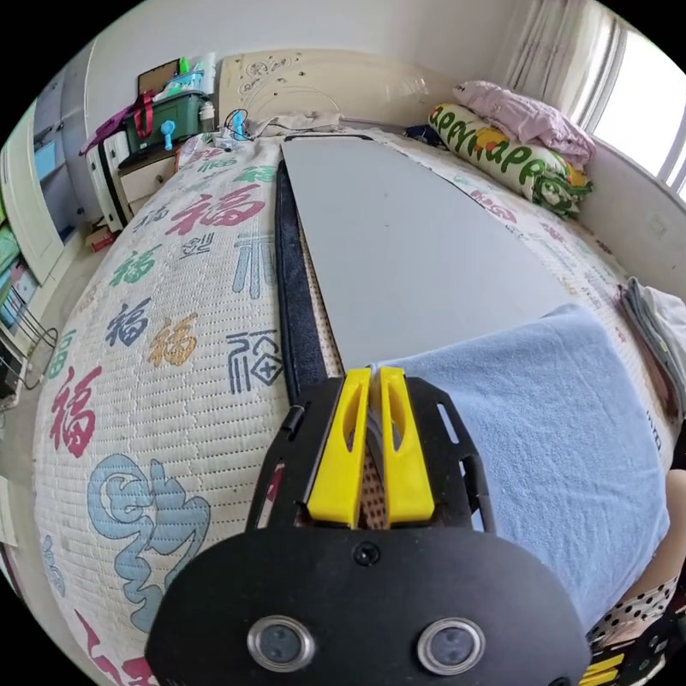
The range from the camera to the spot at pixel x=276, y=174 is 88.3 centimetres.
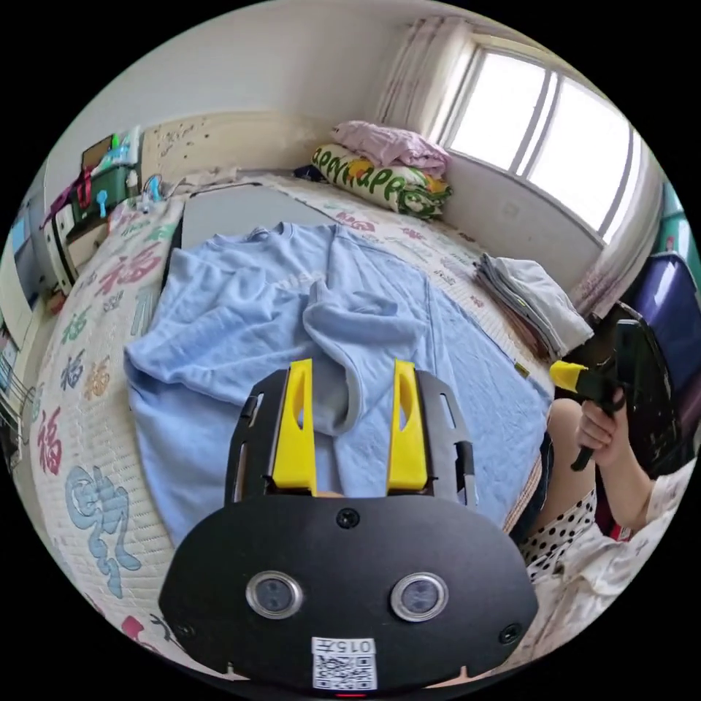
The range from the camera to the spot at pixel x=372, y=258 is 62.7 centimetres.
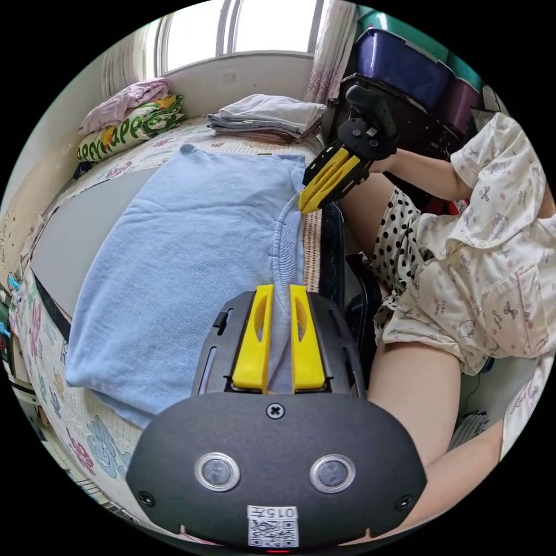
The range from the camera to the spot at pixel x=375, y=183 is 40.0 centimetres.
